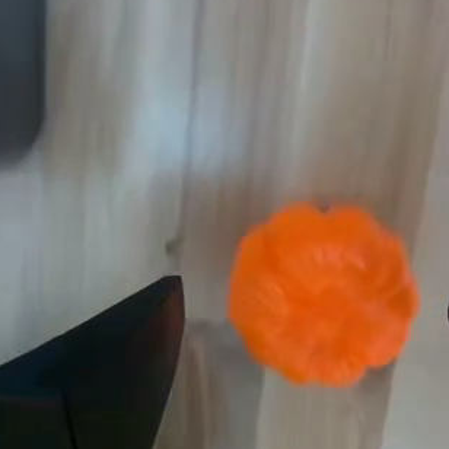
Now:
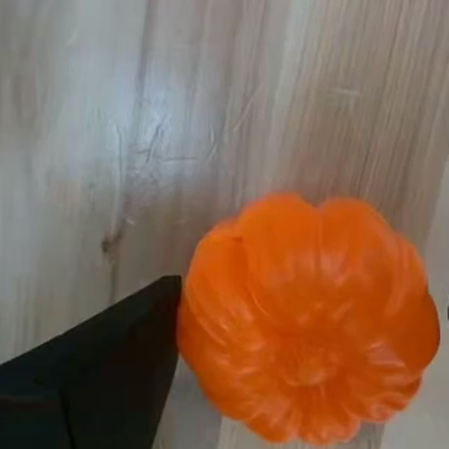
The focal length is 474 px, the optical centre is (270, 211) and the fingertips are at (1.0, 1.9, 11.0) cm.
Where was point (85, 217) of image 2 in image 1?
[153, 227]
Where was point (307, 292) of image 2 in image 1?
[319, 273]
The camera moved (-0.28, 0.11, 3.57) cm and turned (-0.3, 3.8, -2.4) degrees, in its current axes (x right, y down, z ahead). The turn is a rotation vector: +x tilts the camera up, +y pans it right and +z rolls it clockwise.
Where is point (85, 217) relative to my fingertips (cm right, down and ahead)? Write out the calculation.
In image 1: (153, 227)
Lens distortion: small
Corrected for the turn = (153, 227) rotated by (0.3, -3.8, 2.4) degrees = (119, 219)
Shift in x = 119 - 85 = 34 px
Pixels from centre = 119 - 270 = -151 px
Depth = (focal length × move right - pixels from centre × move ahead) / shift = (474 × (-0.28) - (-151) × 3.57) / 34 = (-132.72 - (-539.07)) / 34 = 406.35 / 34 = 12.0 cm
Right of the camera = (x - centre x) × depth / focal length = (85 - 270) × 12.0 / 474 = -4.7 cm
Down from the camera = (y - centre y) × depth / focal length = (217 - 211) × 12.0 / 474 = 0.2 cm
Offset = (right, down, depth) - fingertips = (-4.7, 0.2, 12.0) - (1.0, 1.9, 11.0) = (-5.7, -1.7, 1.0) cm
Would the fingertips close on that exact spot? no
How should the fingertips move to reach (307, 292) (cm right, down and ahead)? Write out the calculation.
In image 1: (319, 273)
Lens distortion: small
Corrected for the turn = (319, 273) rotated by (0.3, -3.8, 2.4) degrees = (285, 272)
Shift in x = 285 - 307 = -22 px
Pixels from centre = 285 - 270 = 15 px
Depth = (focal length × move right - pixels from centre × move ahead) / shift = (474 × (-0.28) - 15 × 3.57) / (-22) = (-132.72 - 53.55) / (-22) = -186.27 / (-22) = 8.5 cm
Right of the camera = (x - centre x) × depth / focal length = (307 - 270) × 8.5 / 474 = 0.7 cm
Down from the camera = (y - centre y) × depth / focal length = (292 - 211) × 8.5 / 474 = 1.5 cm
Offset = (right, down, depth) - fingertips = (0.7, 1.5, 8.5) - (1.0, 1.9, 11.0) = (-0.3, -0.4, -2.5) cm
Would the fingertips close on that exact spot? maybe
